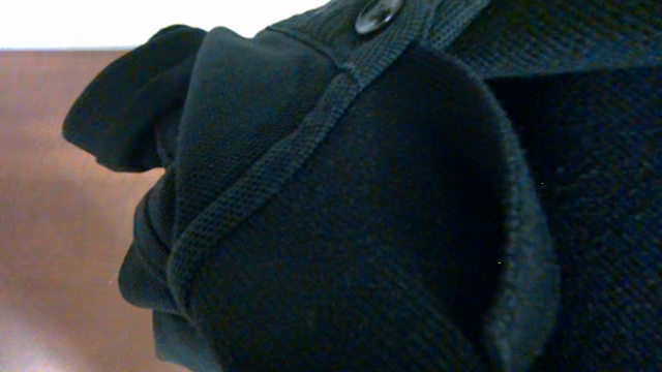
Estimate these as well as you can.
Question: Find the distance between the surface at (31, 137) and the camera. (Unit: mm)
Answer: 354mm.

Question: Tell me the distance between the camera and the surface at (68, 45). (Unit: mm)
Answer: 361mm.

Question: Report the depth value at the surface at (88, 24). (Unit: mm)
Answer: 362mm.

